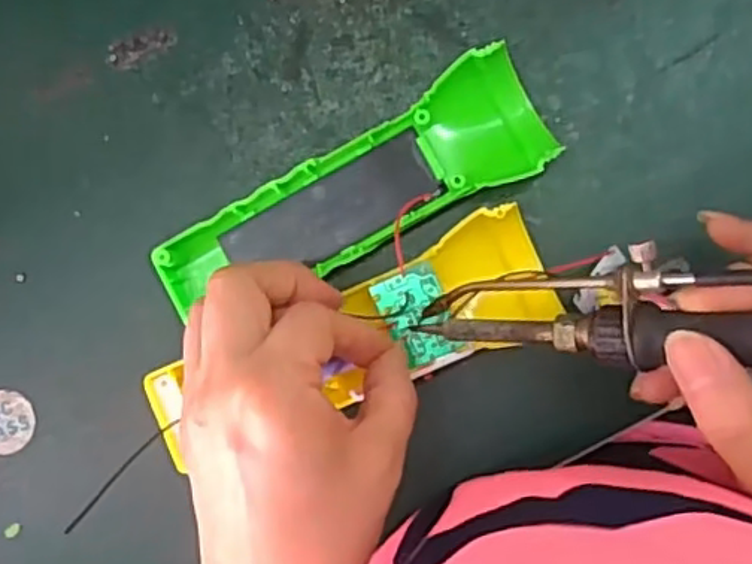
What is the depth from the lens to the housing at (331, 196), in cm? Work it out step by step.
Opposite edges: (167, 297), (530, 96)
Physical size across the view: about 16.5 cm
Apparent size = sqrt((530 - 167)^2 + (297 - 96)^2) = 415 px
Focal length: about 850 px
Distance = focal length * physical size / apparent size = 850 * 16.5 / 415 = 33.8 cm
